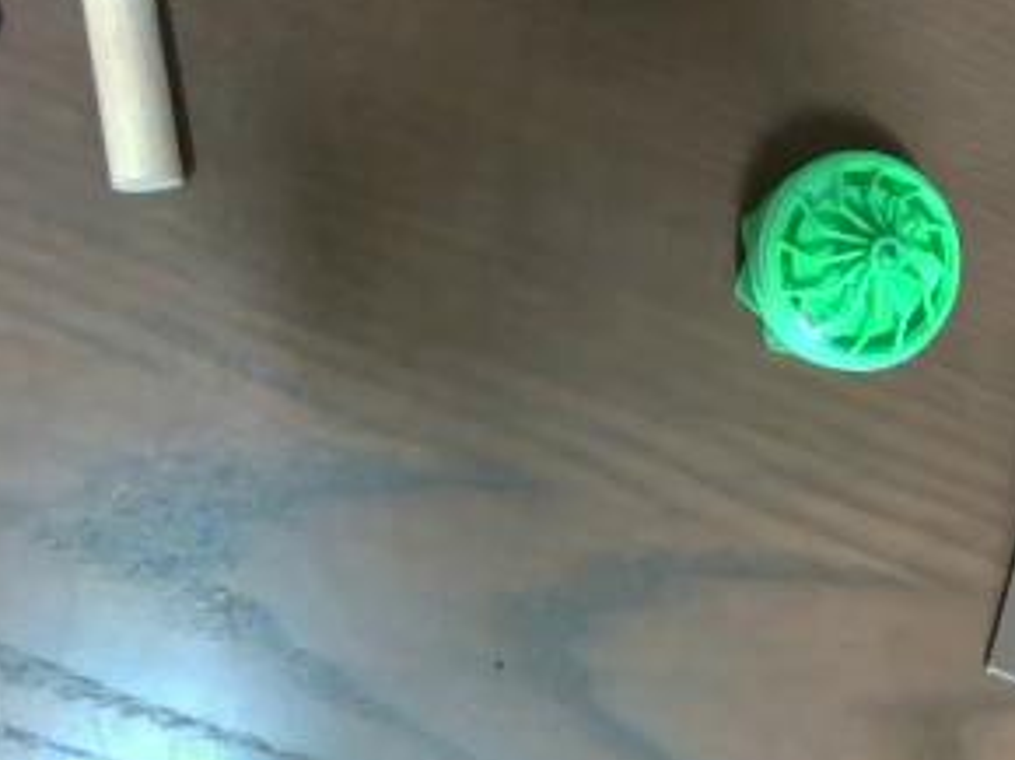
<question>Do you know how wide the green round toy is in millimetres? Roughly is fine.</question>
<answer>53 millimeters</answer>
